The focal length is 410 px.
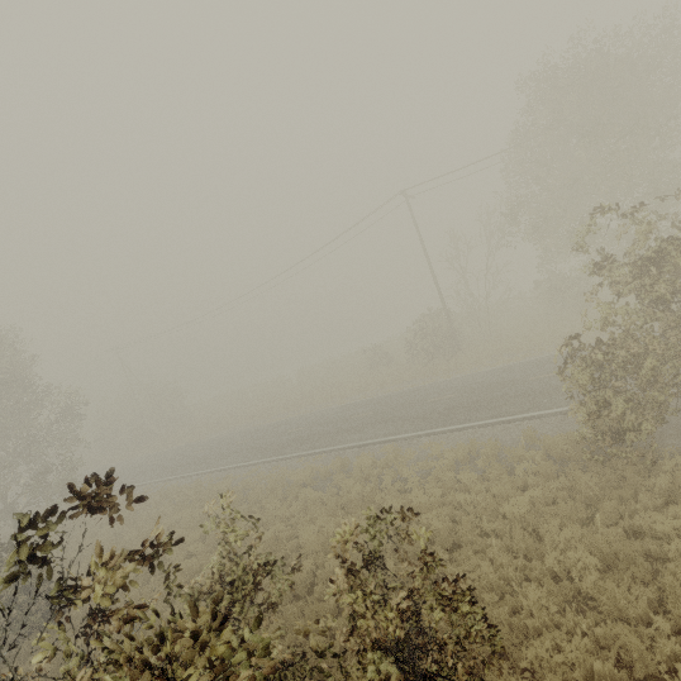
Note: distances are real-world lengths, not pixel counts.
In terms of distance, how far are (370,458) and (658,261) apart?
1086cm

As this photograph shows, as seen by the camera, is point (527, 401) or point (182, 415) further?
point (182, 415)

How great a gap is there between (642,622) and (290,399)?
106ft

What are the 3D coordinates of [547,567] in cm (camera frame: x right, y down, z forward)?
(415, 458, 787)

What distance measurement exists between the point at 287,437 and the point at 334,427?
11.8 ft

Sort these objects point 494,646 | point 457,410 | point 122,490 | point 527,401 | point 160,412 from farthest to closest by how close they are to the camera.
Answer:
point 160,412, point 457,410, point 527,401, point 494,646, point 122,490

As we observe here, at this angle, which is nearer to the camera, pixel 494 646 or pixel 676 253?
pixel 494 646

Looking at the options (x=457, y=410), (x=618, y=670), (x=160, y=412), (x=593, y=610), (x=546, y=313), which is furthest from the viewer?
(x=160, y=412)

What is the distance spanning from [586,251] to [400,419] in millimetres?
11736

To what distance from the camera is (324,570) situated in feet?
34.9

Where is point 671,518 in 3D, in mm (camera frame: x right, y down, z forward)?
(6074, 3282, 7178)

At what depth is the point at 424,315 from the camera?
31345 mm

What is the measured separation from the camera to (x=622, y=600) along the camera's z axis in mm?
6368

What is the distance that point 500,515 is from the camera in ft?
32.3

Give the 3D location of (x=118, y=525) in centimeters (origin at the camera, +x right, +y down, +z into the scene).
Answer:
(-1137, 959, 2073)

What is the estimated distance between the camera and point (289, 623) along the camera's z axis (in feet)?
29.8

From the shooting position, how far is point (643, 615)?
6.27 meters

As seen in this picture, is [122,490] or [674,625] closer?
[122,490]

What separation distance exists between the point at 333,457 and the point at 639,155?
20888 millimetres

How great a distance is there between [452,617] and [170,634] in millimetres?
2911

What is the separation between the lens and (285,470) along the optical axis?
19.6 meters
